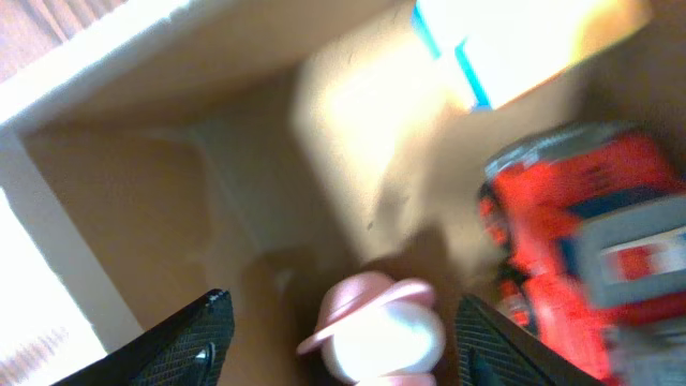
[INFO] pixel (638,342) range from camera: 10 centimeters.
[INFO] spatial distance pixel (445,239) to pixel (638,342): 8 centimeters.
[INFO] pixel (610,133) distance from lens: 13 centimeters.
[INFO] pixel (357,70) to pixel (390,19) dist: 3 centimeters.
[INFO] pixel (390,19) camera range: 16 centimeters.
[INFO] less depth (pixel (645,297) vs pixel (445,239)): Pixel (645,297).
